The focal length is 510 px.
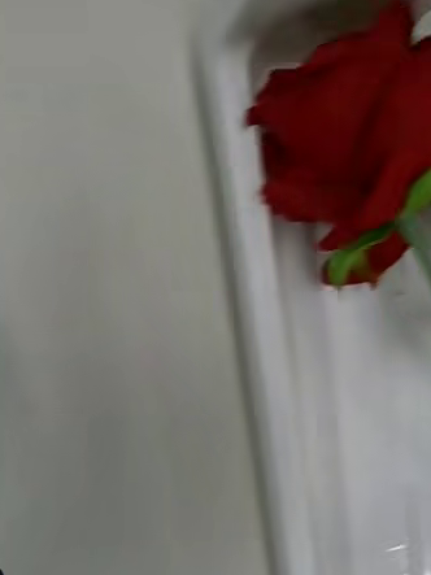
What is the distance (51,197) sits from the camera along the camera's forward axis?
0.807ft

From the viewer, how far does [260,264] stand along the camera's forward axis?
8.23 inches

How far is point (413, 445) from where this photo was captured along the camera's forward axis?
0.252 m

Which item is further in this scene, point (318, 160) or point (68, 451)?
point (68, 451)

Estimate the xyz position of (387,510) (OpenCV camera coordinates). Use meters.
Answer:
(0.091, 0.118, 0.258)

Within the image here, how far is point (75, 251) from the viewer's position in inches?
9.82

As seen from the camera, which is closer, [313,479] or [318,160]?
[318,160]

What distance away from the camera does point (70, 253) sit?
0.250 meters

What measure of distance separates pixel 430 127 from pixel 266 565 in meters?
0.237

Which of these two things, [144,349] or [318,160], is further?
[144,349]

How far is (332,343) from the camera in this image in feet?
0.812

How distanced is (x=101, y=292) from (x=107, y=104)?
8.6cm

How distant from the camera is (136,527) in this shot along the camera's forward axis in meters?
0.271

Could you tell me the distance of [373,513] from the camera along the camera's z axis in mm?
258

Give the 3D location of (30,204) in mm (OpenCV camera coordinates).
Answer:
(-87, -39, 247)

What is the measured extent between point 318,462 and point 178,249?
13.0 centimetres

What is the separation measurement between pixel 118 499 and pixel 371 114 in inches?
8.79

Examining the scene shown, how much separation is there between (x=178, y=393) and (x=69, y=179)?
11.6 cm

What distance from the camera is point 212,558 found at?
0.273 m

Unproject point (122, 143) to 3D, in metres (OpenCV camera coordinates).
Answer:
(-0.042, -0.066, 0.241)

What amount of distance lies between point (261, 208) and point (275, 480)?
13.1 centimetres
